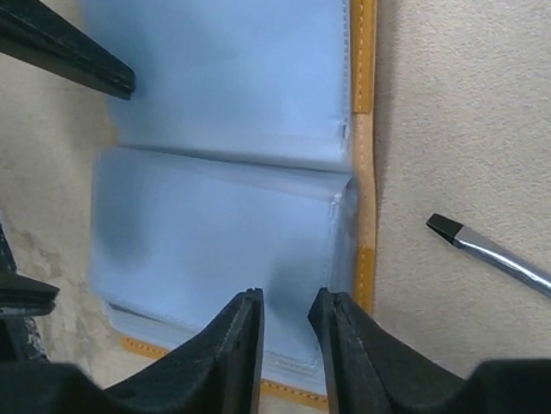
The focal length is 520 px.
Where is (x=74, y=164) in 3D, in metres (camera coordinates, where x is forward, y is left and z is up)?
(0.222, 0.085, 0.018)

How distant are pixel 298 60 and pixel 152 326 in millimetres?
108

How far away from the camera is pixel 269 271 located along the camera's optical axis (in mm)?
160

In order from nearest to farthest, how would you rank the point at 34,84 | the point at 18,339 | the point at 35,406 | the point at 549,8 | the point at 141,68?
the point at 35,406
the point at 549,8
the point at 141,68
the point at 34,84
the point at 18,339

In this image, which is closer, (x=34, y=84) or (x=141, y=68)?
(x=141, y=68)

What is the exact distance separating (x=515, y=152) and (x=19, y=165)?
0.208 meters

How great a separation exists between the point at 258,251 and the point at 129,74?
70 mm

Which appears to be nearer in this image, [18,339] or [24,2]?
[24,2]

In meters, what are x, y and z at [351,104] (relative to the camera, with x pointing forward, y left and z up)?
(0.147, -0.022, 0.029)

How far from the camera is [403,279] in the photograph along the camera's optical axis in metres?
0.161

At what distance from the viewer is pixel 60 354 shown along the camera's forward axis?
24.6cm

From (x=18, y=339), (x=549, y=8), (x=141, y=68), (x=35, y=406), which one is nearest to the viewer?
(x=35, y=406)

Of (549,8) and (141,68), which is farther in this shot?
(141,68)

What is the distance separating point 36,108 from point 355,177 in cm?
15.2

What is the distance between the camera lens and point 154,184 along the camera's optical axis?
177mm

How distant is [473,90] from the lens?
5.61 inches

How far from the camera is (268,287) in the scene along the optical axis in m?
0.160

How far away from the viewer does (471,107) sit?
5.65 inches

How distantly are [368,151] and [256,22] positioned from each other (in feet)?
0.162

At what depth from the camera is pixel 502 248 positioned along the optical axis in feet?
0.463

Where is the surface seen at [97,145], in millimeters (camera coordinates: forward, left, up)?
(214, 72, 25)

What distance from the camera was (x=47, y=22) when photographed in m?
0.142
